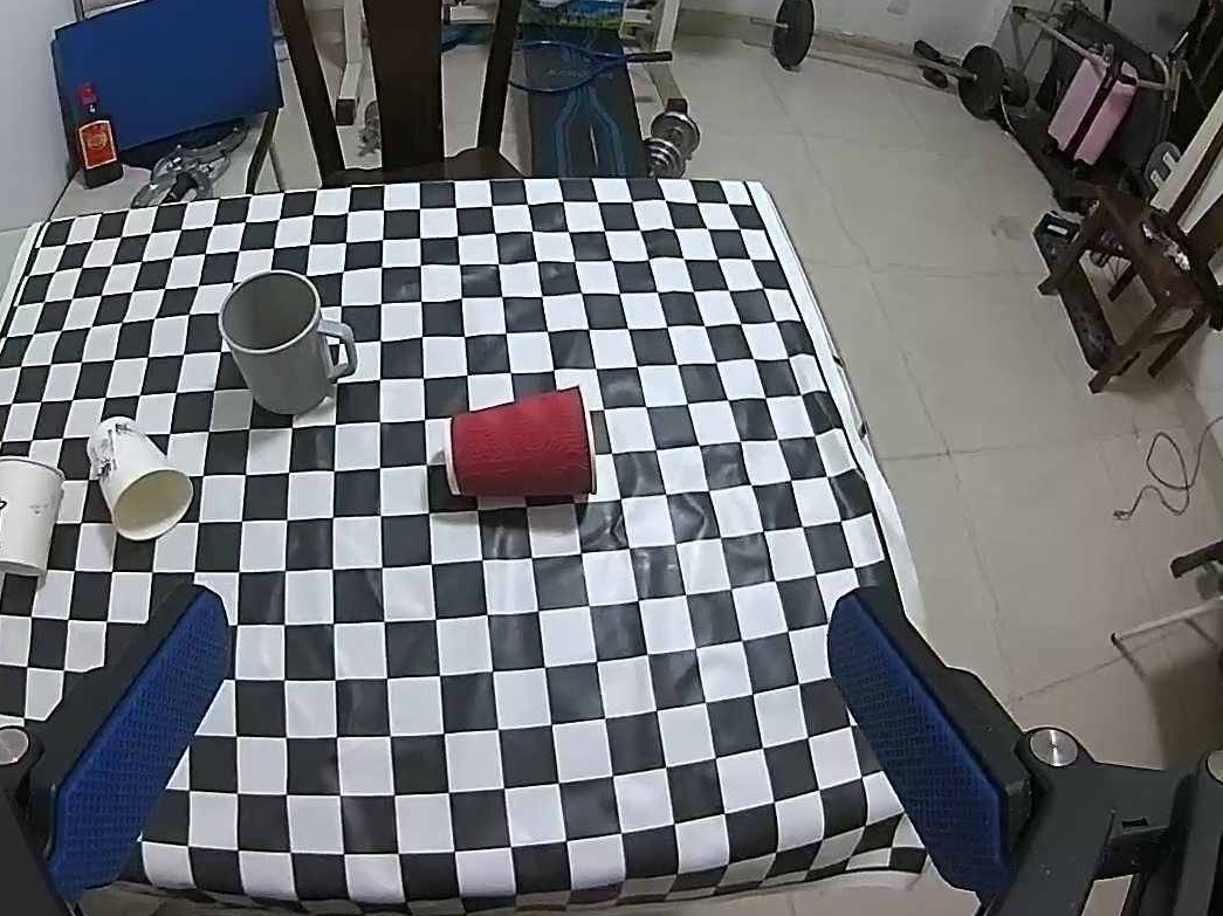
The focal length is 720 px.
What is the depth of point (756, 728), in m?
0.48
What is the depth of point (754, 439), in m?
0.63
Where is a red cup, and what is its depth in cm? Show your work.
Position in the image: (522, 445)
Edge pixels: (443, 466), (592, 441)
Apparent size = √((592 - 443)² + (466 - 441)²) = 151 px
Real size ≈ 11.3 cm
Distance from the camera = focal length · real size / apparent size = 720 · 11.3 / 151 = 53.9 cm
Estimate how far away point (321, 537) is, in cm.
55.5
